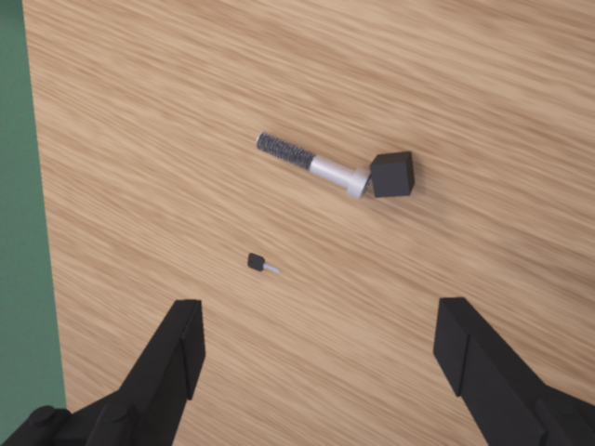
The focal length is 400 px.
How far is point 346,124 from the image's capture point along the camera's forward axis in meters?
0.39

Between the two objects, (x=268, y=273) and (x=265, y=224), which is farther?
(x=268, y=273)

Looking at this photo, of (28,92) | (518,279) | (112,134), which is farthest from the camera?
(28,92)

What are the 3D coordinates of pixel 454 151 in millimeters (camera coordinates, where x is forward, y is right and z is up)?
(364, 141, 64)

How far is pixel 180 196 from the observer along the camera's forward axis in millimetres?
519

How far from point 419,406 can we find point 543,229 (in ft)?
0.94

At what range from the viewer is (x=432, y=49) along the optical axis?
0.33 meters

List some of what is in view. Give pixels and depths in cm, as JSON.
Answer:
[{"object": "bolt", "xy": [317, 164], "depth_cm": 39.6}, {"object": "block", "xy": [392, 175], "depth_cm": 36.2}, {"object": "key", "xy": [259, 263], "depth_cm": 51.4}]

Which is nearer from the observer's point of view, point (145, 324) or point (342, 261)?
point (342, 261)

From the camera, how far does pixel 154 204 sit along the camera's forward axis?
21.42 inches

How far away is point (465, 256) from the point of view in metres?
0.41

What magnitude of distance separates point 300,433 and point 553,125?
1.858 ft

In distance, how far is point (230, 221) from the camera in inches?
19.90

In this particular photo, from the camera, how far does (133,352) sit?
0.74m

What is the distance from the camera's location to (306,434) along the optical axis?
0.65 metres

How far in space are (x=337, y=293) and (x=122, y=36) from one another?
38.1cm

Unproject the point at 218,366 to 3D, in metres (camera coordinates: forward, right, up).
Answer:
(0.655, -0.127, -0.233)

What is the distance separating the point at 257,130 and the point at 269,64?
0.226 ft
